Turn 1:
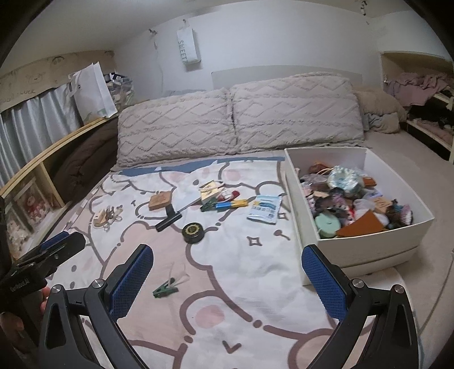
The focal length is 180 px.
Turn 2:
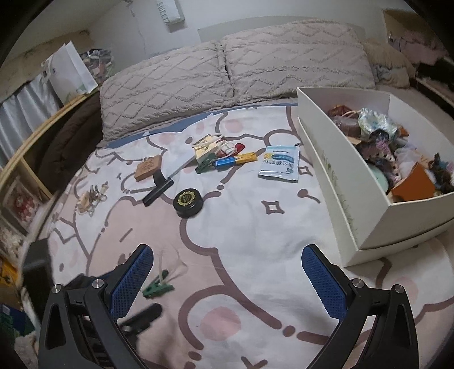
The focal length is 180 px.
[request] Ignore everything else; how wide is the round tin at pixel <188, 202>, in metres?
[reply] 0.047
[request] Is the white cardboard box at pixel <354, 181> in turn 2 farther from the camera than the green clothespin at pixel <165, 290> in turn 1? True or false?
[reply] False
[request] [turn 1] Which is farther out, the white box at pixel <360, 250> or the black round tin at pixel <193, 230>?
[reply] black round tin
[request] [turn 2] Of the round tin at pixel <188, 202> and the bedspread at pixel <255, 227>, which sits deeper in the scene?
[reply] round tin
